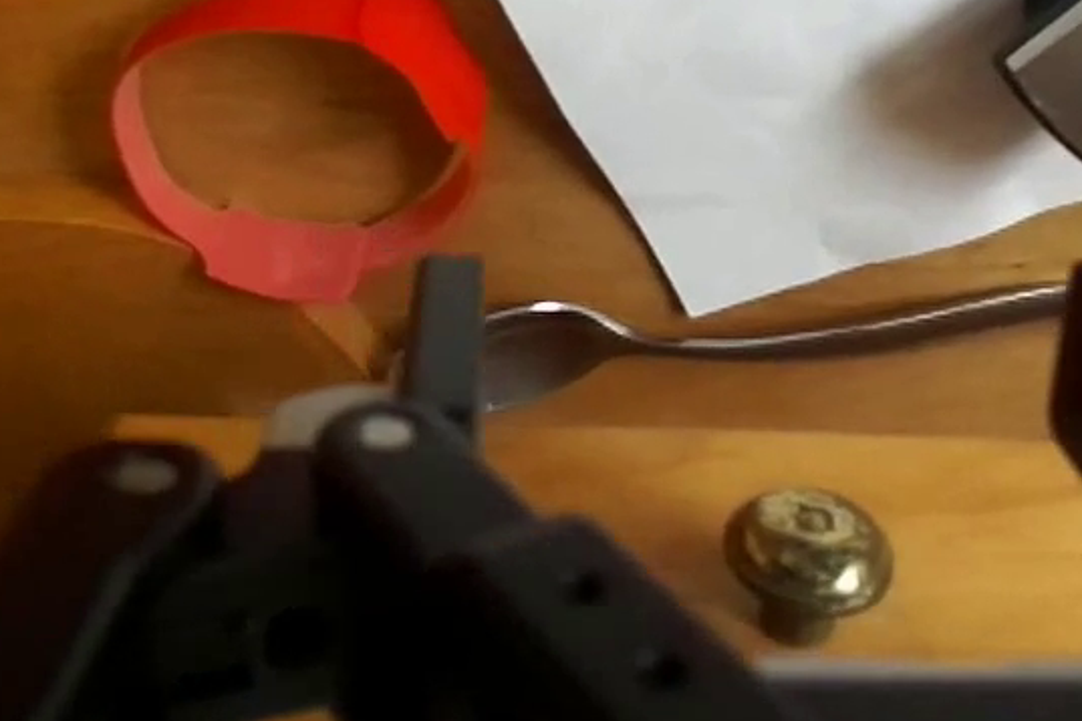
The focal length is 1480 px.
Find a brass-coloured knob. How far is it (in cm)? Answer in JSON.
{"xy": [813, 560], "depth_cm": 19.2}
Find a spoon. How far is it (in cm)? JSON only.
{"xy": [553, 339], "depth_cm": 40.5}
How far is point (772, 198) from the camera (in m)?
0.38
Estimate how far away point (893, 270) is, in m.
0.39
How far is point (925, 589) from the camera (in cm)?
20.6
